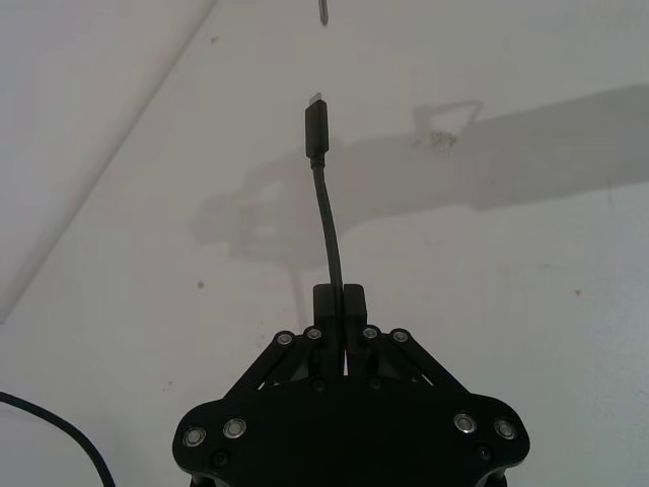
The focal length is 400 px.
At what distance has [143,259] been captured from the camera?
0.296 metres

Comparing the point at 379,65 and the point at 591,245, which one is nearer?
the point at 591,245

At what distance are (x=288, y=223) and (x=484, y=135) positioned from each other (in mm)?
136

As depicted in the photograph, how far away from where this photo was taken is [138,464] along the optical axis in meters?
0.217

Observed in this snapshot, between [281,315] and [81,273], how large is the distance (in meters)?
0.183

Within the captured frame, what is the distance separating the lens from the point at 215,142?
332 mm

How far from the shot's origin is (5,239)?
13.09 inches

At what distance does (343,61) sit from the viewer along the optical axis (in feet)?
1.082

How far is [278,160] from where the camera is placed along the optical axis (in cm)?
29.7

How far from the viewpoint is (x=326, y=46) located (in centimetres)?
34.9

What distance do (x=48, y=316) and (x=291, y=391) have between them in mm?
278

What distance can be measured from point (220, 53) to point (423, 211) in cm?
29.1

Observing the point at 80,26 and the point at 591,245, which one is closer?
the point at 591,245

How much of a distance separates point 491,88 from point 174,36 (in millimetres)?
346

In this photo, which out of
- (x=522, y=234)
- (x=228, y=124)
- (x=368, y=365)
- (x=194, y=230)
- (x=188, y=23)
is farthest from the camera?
(x=188, y=23)

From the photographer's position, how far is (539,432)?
166 millimetres

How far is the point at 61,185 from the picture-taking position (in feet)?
1.181

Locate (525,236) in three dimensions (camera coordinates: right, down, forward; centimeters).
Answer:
(10.5, 0.0, 21.0)

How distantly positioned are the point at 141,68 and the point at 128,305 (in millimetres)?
267

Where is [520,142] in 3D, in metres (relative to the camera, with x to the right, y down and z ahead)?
(0.117, -0.057, 0.238)

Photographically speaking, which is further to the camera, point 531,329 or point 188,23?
point 188,23

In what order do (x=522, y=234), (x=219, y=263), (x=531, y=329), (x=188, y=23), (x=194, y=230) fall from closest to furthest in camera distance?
1. (x=531, y=329)
2. (x=522, y=234)
3. (x=219, y=263)
4. (x=194, y=230)
5. (x=188, y=23)

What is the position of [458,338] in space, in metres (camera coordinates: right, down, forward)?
(0.065, 0.049, 0.195)
